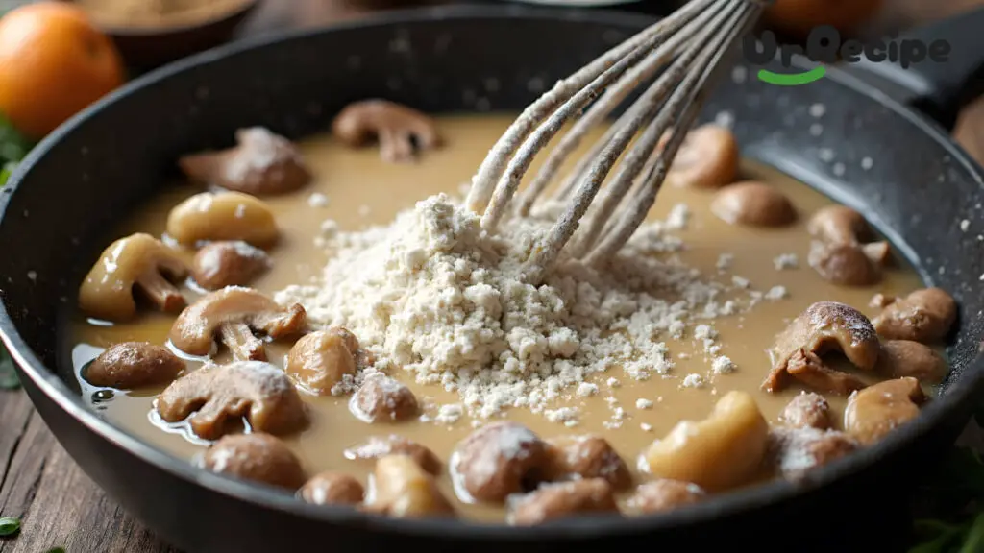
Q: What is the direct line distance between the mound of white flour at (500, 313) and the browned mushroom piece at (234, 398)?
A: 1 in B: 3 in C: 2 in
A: B: 3 in
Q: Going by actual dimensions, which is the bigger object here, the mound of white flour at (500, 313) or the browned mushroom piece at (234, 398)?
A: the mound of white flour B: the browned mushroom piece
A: A: the mound of white flour
